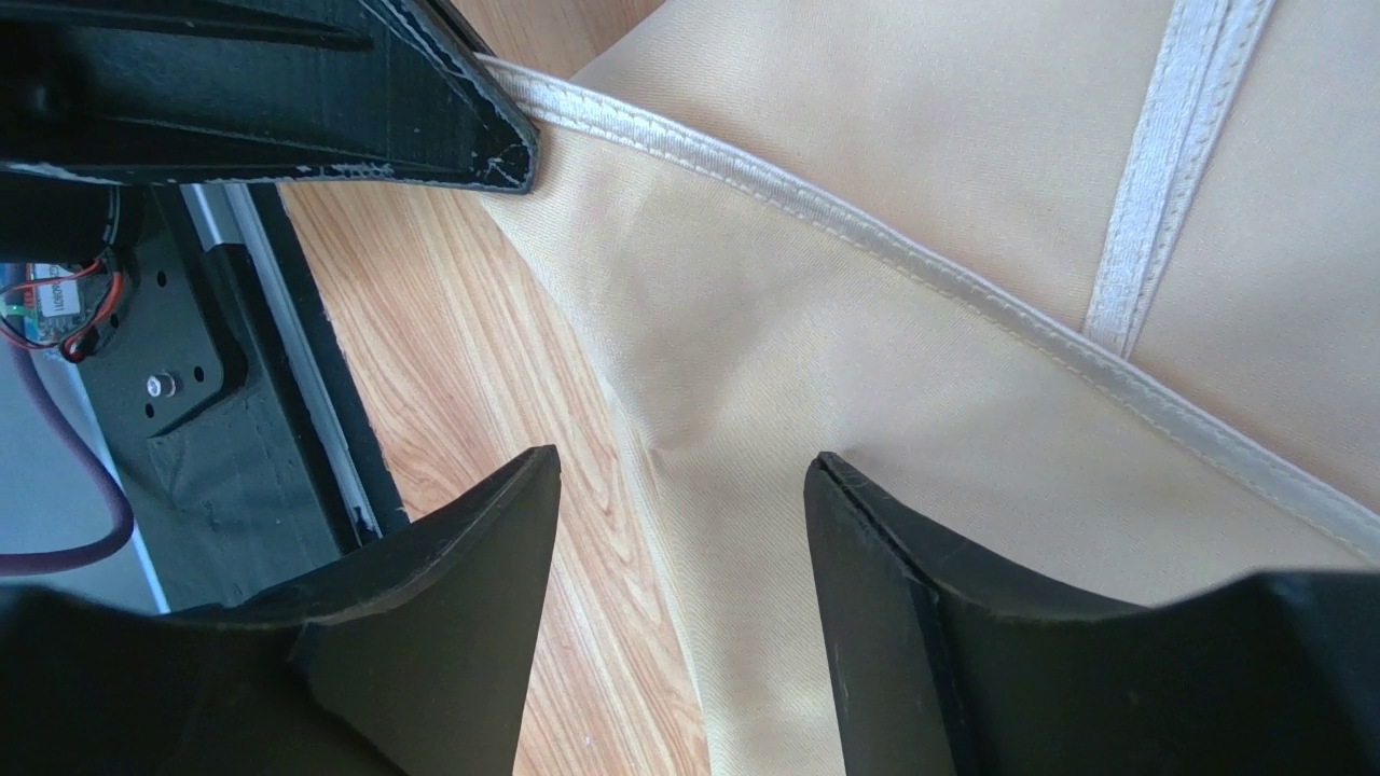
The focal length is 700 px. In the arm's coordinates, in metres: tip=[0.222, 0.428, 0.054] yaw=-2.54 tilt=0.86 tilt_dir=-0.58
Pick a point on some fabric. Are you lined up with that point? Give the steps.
Fabric: at (908, 125)
Going straight down, the gripper lands at: (725, 442)
Error right in the picture: about 0.042 m
Error up in the picture: about 0.074 m
Picture right, in the arm's axes = (cos(yaw), sin(yaw)) = (cos(-2.54), sin(-2.54)) = (-0.824, -0.566)
Picture up, in the arm's axes = (-sin(yaw), cos(yaw)) = (0.566, -0.824)
Move = error right * picture right + error up * picture up = 0.042 * (-0.824, -0.566) + 0.074 * (0.566, -0.824) = (0.007, -0.085) m
Goal = tip + move = (0.222, 0.428) + (0.007, -0.085) = (0.229, 0.343) m
Length of the move = sqrt(0.007^2 + (-0.085)^2) = 0.085 m
Lined up (within 0.02 m)? 0.085 >= 0.02, so no
